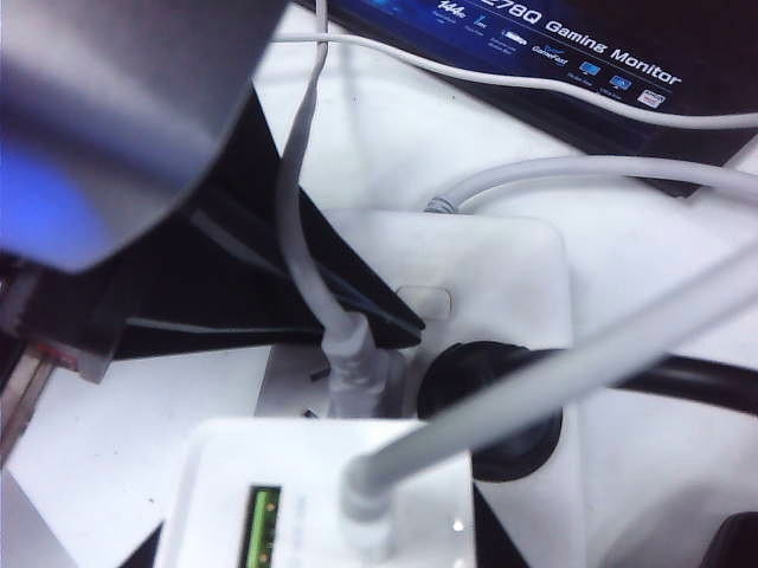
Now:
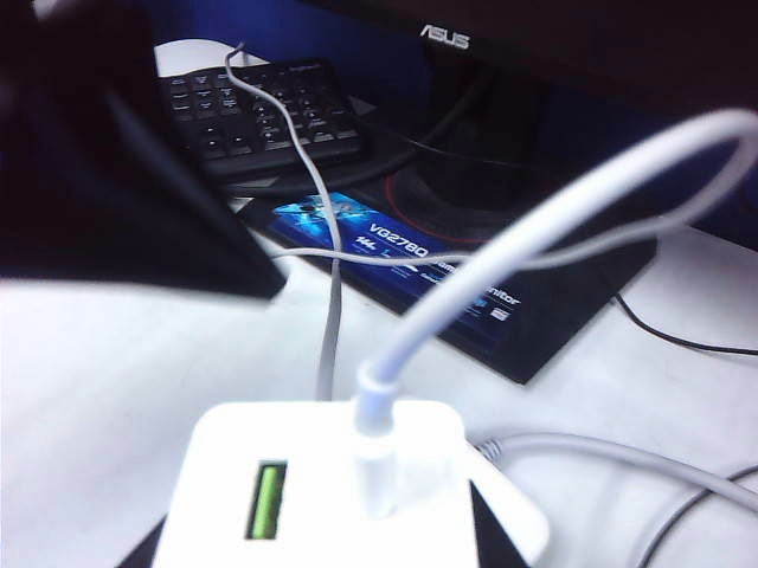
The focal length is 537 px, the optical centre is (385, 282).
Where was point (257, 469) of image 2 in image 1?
moved
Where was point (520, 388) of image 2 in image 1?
[677, 202]
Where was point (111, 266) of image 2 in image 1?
moved
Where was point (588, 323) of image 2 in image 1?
out of view
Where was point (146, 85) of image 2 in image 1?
moved
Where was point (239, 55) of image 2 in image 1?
out of view
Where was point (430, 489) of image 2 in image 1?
moved
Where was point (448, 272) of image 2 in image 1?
[572, 43]
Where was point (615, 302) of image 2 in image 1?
out of view
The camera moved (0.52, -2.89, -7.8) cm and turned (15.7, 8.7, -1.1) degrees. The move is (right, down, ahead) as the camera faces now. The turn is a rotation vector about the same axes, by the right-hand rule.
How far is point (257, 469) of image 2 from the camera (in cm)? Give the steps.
In image 1: it moved, so can't triangulate
Depth ≈ 9.3 cm
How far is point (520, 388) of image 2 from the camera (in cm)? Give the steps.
In image 1: (677, 202)
Lens distortion: small
Corrected for the turn = (677, 202) rotated by (-15.7, -8.7, 1.1) degrees = (578, 355)
Shift in x = 578 - 520 = 58 px
Pixels from centre = 578 - 385 = 193 px
Depth = (focal length × move right - pixels from centre × move ahead) / shift = (537 × 0.52 - 193 × (-7.8)) / 58 = (279.24 - (-1505.4)) / 58 = 1784.64 / 58 = 30.8 cm
